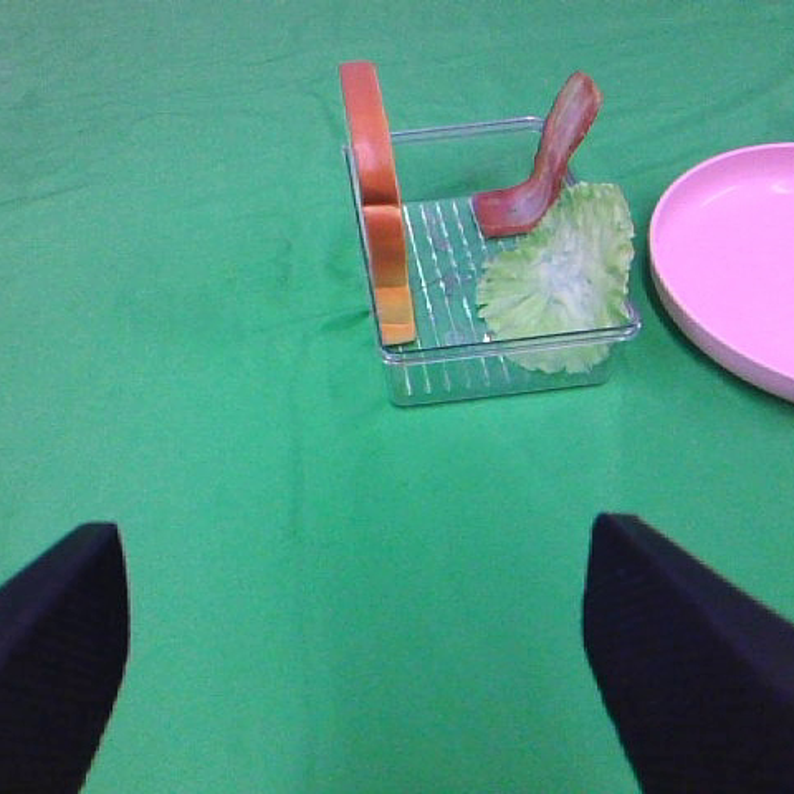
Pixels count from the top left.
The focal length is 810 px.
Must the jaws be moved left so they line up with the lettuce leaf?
No.

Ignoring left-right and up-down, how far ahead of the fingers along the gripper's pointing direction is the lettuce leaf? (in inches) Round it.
14 inches.

